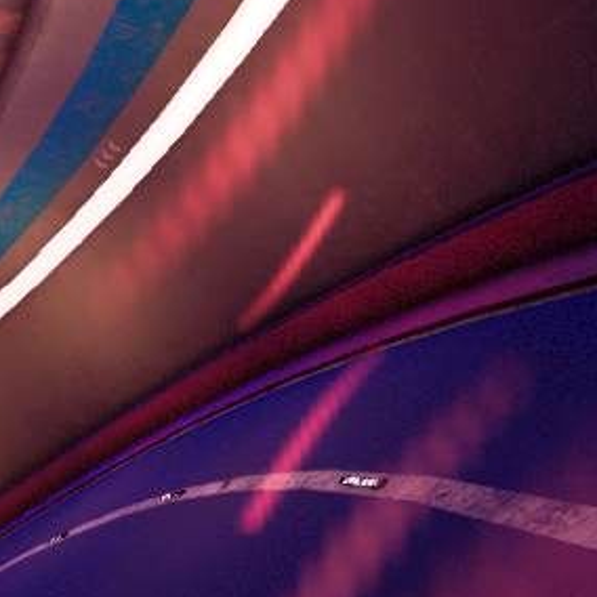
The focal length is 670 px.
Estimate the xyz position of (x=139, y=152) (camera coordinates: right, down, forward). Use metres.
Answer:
(-5.17, -4.67, 22.21)

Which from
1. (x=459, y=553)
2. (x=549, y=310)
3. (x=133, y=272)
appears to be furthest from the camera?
(x=133, y=272)

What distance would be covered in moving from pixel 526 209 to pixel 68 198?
16.5 m

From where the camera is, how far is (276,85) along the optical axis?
17237 mm

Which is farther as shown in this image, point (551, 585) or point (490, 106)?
point (490, 106)

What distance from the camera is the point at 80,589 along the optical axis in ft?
47.9

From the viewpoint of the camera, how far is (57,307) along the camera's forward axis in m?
27.6

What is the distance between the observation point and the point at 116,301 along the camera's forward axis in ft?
85.4

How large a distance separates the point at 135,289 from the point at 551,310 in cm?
1733

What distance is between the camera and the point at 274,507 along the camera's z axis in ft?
37.6

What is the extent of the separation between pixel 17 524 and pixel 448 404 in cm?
2581

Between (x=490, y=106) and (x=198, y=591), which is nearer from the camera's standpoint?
(x=198, y=591)

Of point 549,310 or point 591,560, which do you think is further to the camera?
point 549,310

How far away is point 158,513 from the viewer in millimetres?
16052

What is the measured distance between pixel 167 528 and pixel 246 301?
9.50 m

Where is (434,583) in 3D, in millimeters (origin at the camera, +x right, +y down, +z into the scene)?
(1379, 2920, 6690)

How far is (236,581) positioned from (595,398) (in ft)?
18.7

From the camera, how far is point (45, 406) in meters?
30.0

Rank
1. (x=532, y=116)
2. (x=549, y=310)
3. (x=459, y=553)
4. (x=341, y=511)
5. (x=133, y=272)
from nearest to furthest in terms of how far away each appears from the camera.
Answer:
1. (x=459, y=553)
2. (x=341, y=511)
3. (x=549, y=310)
4. (x=532, y=116)
5. (x=133, y=272)

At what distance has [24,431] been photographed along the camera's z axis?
30857 millimetres

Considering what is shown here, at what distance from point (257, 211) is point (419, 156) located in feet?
20.4

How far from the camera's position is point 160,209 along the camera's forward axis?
2265 cm

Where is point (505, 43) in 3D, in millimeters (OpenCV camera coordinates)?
(3730, -4559, 12416)
